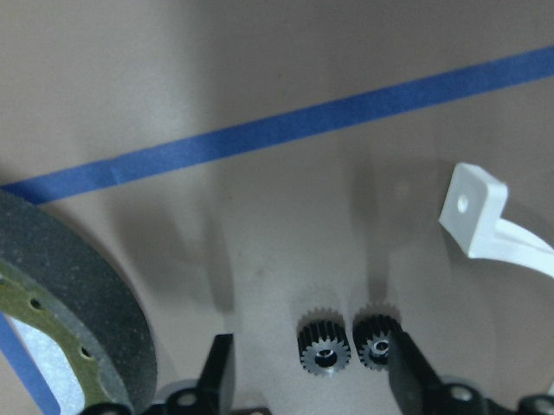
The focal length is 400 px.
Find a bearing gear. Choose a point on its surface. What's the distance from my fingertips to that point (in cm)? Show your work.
Where the fingertips would meet: pixel (310, 352), depth: about 16.0 cm
Bearing gear: pixel (324, 347), depth: about 16.5 cm
Ahead = object depth - fingertip depth = 16.5 - 16.0 = 0.5 cm
Right of the fingertips: about 0.6 cm
Down from the fingertips: about 0.0 cm
Total distance = sqrt(ahead^2 + right^2 + down^2) = sqrt(0.5^2 + 0.6^2 + 0.0^2) = 0.8 cm
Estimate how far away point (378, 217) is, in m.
0.153
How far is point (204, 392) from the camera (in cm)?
11.2
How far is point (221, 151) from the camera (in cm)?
14.0
